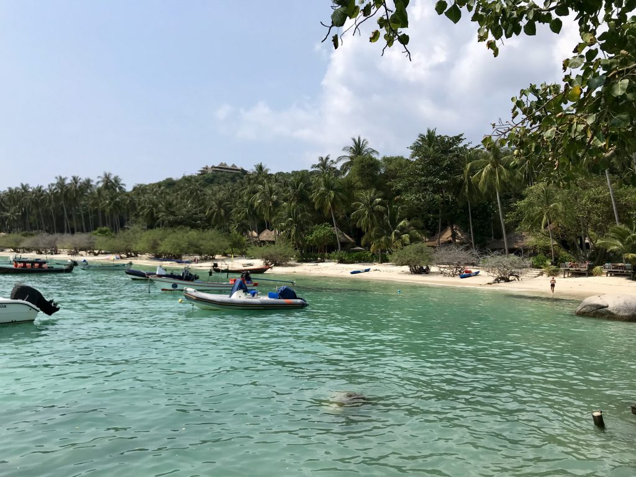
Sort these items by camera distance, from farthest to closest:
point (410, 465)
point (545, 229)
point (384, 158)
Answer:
point (384, 158), point (545, 229), point (410, 465)

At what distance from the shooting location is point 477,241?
55.1 meters

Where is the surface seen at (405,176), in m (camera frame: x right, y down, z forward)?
(11.14, -7.83, 54.75)

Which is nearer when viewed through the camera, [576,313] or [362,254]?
[576,313]

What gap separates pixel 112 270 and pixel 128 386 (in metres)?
49.9

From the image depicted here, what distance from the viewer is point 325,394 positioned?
33.8 feet

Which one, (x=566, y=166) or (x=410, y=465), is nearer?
(x=566, y=166)

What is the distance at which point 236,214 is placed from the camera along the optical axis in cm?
7825

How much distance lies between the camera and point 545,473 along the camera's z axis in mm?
6871

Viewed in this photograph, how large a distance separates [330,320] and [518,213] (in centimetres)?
3255

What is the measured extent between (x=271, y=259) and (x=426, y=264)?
20.3m

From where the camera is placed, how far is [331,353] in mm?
14352

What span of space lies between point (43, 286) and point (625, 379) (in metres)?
40.8

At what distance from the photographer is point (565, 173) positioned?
652 centimetres

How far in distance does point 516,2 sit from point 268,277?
42784 mm

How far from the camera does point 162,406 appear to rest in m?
9.48

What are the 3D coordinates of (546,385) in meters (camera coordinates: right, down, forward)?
(5.88, 3.78, 11.12)

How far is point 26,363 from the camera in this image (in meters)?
13.1

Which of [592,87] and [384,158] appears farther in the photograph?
[384,158]

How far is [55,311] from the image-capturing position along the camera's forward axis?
2053 cm

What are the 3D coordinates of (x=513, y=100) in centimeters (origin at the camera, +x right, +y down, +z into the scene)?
(268, -188, 590)

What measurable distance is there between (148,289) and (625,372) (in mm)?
31929

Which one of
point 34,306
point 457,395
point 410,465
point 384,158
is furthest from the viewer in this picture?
point 384,158
